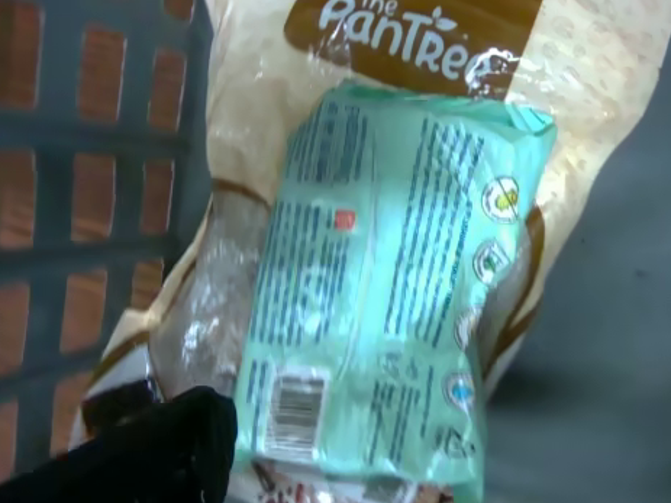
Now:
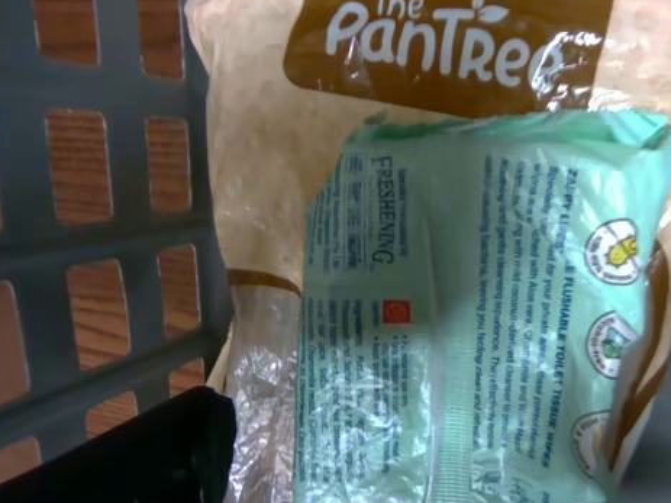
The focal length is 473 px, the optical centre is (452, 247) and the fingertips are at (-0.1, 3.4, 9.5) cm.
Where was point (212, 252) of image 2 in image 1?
[190, 171]
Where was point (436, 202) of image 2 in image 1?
[385, 144]
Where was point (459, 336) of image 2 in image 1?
[387, 244]
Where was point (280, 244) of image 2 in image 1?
[257, 164]
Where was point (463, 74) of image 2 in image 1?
[418, 63]
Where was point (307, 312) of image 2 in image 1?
[278, 211]
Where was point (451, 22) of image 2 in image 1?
[415, 24]
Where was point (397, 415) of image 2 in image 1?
[332, 299]
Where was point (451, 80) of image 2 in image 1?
[409, 65]
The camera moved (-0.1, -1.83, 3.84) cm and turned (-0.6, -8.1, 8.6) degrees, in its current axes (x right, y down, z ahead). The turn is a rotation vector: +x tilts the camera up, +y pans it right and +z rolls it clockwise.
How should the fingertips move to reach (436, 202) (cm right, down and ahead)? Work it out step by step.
Match in image 1: (385, 144)
Lens distortion: small
With the camera's turn undone = (385, 144) rotated by (0.6, 8.1, -8.6) degrees = (437, 146)
Disparity in y = 146 - 202 = -56 px
Pixels from centre = 146 - 247 = -101 px
Depth = (focal length * move down - pixels from centre * move ahead) / disparity = (473 * (-1.83) - (-101) * 3.84) / (-56) = (-865.59 - (-387.84)) / (-56) = -477.75 / (-56) = 8.5 cm
Right of the camera = (x - centre x) * depth / focal length = (436 - 452) * 8.5 / 473 = -0.3 cm
Down from the camera = (y - centre y) * depth / focal length = (202 - 247) * 8.5 / 473 = -0.8 cm
Offset = (right, down, depth) - fingertips = (-0.3, -0.8, 8.5) - (-0.1, 3.4, 9.5) = (-0.2, -4.2, -1.0) cm
Between the fingers? no
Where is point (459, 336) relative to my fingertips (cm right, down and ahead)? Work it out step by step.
Match in image 1: (387, 244)
Lens distortion: small
With the camera's turn undone = (387, 244) rotated by (0.6, 8.1, -8.6) degrees = (454, 244)
Disparity in y = 244 - 336 = -92 px
Pixels from centre = 244 - 247 = -3 px
Depth = (focal length * move down - pixels from centre * move ahead) / disparity = (473 * (-1.83) - (-3) * 3.84) / (-92) = (-865.59 - (-11.52)) / (-92) = -854.07 / (-92) = 9.3 cm
Right of the camera = (x - centre x) * depth / focal length = (459 - 452) * 9.3 / 473 = 0.1 cm
Down from the camera = (y - centre y) * depth / focal length = (336 - 247) * 9.3 / 473 = 1.7 cm
Offset = (right, down, depth) - fingertips = (0.1, 1.7, 9.3) - (-0.1, 3.4, 9.5) = (0.2, -1.7, -0.2) cm
Between the fingers? maybe
